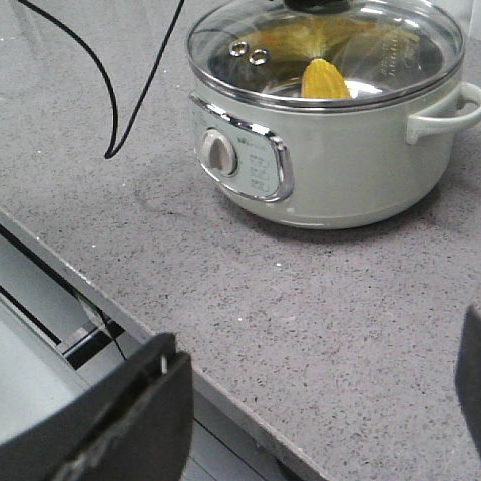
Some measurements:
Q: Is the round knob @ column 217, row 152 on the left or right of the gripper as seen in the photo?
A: left
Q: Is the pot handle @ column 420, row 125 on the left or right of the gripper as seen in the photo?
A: right
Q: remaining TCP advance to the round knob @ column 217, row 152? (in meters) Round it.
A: 0.29
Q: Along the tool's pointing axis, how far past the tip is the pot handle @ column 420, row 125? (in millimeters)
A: 272
